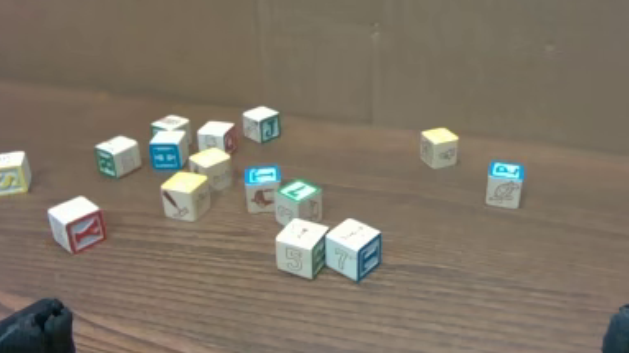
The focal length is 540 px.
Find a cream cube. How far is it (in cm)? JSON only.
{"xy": [7, 174], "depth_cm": 49.6}
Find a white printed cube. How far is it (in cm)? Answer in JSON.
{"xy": [299, 240], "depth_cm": 39.2}
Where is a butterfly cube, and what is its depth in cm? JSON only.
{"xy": [78, 217], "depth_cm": 41.6}
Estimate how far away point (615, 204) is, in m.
0.491
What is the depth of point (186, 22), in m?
0.703
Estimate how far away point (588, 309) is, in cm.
36.7
